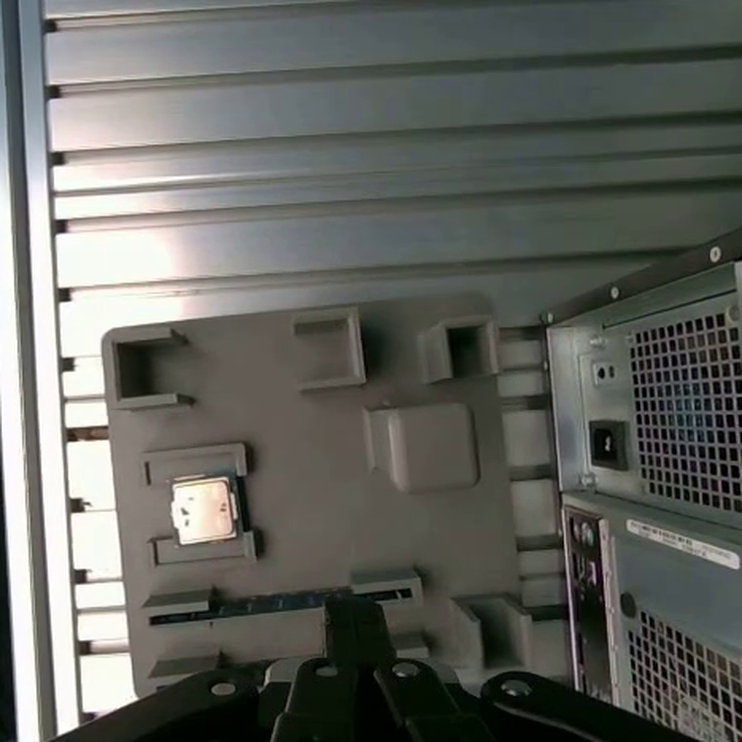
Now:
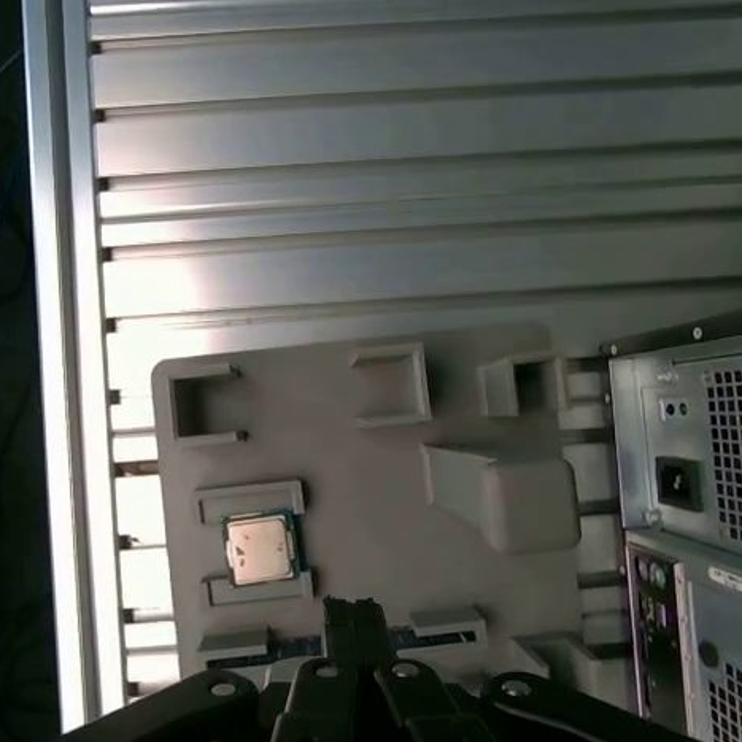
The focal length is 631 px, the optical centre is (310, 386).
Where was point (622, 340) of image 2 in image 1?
[556, 307]
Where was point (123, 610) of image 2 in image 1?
[74, 572]
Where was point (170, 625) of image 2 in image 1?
[119, 585]
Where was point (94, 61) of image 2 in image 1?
[48, 39]
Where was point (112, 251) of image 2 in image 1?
[66, 224]
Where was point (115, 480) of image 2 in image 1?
[67, 445]
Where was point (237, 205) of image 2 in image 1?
[187, 179]
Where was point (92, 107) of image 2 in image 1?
[46, 83]
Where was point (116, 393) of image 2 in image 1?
[69, 361]
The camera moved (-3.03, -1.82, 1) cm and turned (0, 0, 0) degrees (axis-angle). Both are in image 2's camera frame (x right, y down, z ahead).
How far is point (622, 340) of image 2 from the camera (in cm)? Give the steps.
Match in image 1: (556, 307)
Lens distortion: small
Corrected for the turn = (556, 307) rotated by (0, 0, 0) degrees = (556, 307)
Shift in x = 556 − 622 = -66 px
Pixels from centre = 556 − 310 = 246 px
Depth = (focal length × move right − pixels from centre × move ahead) ÷ shift = (631 × (-3.03) − 246 × 1) ÷ (-66) = (-1911.93 − 246) ÷ (-66) = -2157.93 ÷ (-66) = 32.7 cm
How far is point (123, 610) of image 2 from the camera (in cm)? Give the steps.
Match in image 1: (74, 572)
Lens distortion: small
Corrected for the turn = (74, 572) rotated by (0, 0, 0) degrees = (74, 572)
Shift in x = 74 − 123 = -49 px
Pixels from centre = 74 − 310 = -236 px
Depth = (focal length × move right − pixels from centre × move ahead) ÷ shift = (631 × (-3.03) − (-236) × 1) ÷ (-49) = (-1911.93 − (-236)) ÷ (-49) = -1675.93 ÷ (-49) = 34.2 cm
